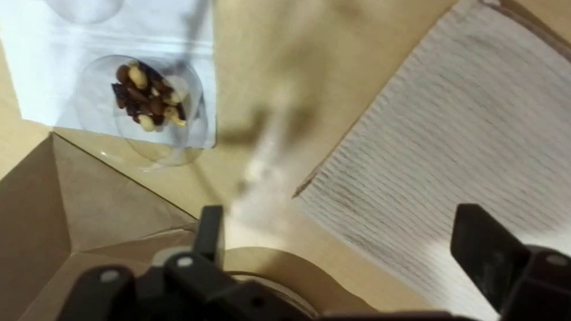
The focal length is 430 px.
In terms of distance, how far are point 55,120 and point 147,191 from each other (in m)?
0.12

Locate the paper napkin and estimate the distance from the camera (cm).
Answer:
(41,68), 39.2 cm

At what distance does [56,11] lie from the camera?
1.186 ft

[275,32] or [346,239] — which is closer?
[275,32]

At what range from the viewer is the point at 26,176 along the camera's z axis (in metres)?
0.38

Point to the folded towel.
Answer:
[479, 143]

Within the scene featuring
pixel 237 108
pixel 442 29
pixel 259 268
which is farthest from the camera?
pixel 259 268

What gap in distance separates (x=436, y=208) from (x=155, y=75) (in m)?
0.26

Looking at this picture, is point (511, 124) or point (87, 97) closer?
point (511, 124)

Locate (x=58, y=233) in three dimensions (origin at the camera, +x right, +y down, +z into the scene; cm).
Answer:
(-22.0, 7.1, 39.9)

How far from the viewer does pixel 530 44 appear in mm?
295

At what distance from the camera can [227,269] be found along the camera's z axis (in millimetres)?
455

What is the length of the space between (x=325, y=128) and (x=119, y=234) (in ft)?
0.77

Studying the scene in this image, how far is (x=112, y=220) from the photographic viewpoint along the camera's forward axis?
1.381 feet

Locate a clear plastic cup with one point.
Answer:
(148,99)

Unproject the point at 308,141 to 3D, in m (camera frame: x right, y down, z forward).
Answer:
(0.019, -0.016, 0.366)

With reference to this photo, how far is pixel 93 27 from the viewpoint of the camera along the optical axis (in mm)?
361

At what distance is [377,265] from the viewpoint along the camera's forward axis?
40.6 centimetres

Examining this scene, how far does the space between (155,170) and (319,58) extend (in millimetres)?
199

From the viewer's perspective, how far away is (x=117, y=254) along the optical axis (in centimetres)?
41.1
